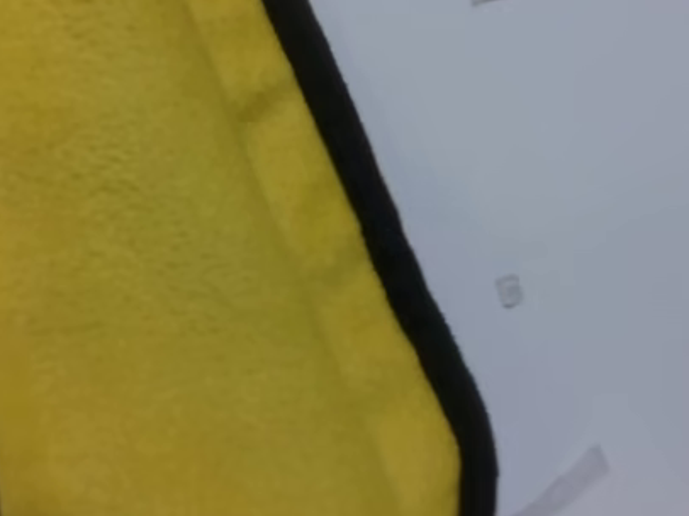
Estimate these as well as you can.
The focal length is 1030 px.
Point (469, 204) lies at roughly 22.5 cm from the camera.
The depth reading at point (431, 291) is 22.5 cm.
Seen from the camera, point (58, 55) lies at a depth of 17.8 cm.
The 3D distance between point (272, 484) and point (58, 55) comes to 8.8 cm.
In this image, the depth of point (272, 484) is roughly 19.8 cm.
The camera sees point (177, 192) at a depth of 18.7 cm.
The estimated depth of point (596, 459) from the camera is 24.3 cm.
